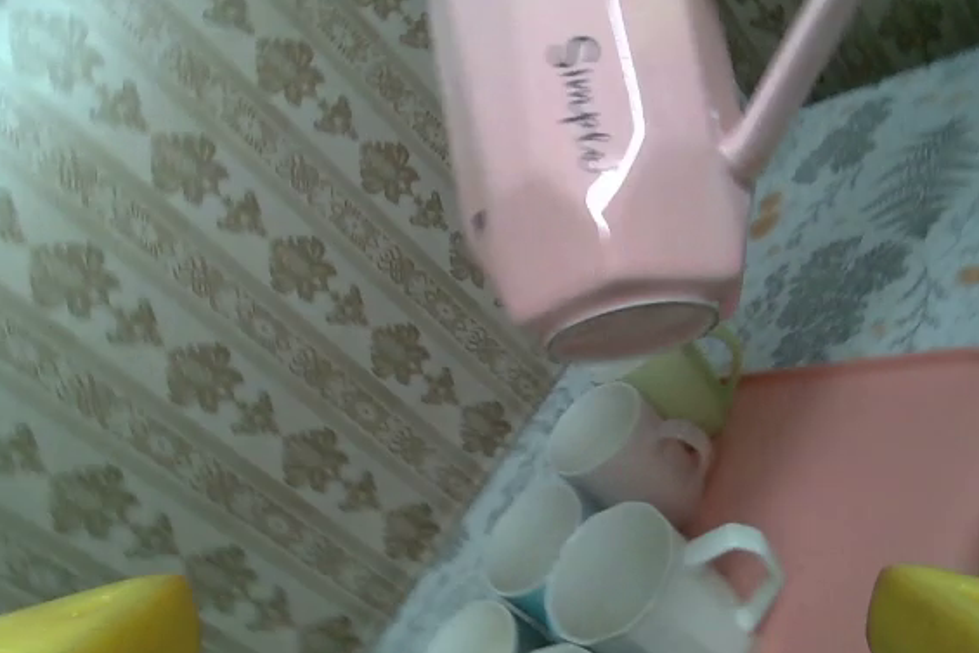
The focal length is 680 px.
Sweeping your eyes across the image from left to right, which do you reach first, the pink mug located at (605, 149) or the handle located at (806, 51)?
the pink mug
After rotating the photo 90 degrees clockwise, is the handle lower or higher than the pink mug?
lower
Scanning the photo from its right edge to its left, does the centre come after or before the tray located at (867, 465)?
after
